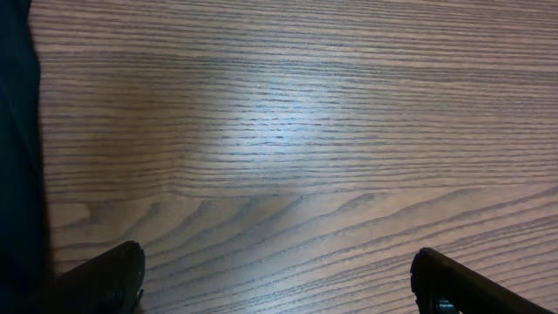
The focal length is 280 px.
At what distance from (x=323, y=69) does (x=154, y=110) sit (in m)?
0.111

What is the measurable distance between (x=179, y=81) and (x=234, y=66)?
0.035m

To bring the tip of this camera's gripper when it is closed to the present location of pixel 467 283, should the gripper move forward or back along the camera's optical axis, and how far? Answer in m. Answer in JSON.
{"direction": "back", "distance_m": 0.026}

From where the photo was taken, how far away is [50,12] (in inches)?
6.16

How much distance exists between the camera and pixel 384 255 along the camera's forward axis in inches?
8.33

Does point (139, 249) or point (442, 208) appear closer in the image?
point (139, 249)

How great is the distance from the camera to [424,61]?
0.204m

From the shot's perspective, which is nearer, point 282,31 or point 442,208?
point 282,31

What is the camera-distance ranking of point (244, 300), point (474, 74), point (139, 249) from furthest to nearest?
point (474, 74), point (244, 300), point (139, 249)

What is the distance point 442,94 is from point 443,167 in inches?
2.17

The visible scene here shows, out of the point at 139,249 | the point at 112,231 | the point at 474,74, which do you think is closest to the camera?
the point at 139,249

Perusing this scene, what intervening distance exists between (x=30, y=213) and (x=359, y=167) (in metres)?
0.200

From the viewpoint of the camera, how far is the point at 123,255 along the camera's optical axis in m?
0.084

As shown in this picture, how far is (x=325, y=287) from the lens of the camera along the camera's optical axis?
8.05 inches

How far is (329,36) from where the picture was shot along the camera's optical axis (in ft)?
0.619

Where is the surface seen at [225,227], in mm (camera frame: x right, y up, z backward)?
(-36, -46, -186)

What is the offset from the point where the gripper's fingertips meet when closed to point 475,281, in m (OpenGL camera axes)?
(0.049, 0.003, 0.027)

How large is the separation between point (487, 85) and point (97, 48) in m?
0.272

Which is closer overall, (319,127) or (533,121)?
(319,127)

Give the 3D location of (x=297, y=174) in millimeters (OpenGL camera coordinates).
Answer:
(12, -11, -193)

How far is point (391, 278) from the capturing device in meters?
0.215

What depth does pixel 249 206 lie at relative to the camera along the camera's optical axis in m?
0.188

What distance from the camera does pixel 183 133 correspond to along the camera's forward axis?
0.176m

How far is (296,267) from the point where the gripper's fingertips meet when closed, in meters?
0.113

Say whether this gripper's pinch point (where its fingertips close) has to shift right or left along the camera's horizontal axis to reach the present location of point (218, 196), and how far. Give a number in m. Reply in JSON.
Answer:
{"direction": "left", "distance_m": 0.039}

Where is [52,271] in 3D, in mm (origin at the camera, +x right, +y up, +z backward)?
(-136, -68, -168)

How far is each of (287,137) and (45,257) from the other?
16.2 cm
